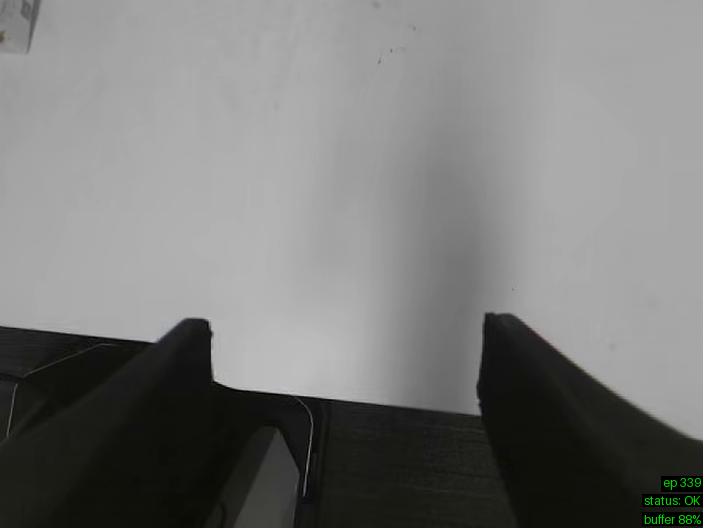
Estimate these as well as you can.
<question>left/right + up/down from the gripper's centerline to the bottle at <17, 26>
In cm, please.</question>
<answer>left: 20 / up: 6</answer>
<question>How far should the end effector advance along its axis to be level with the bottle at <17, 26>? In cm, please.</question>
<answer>28</answer>
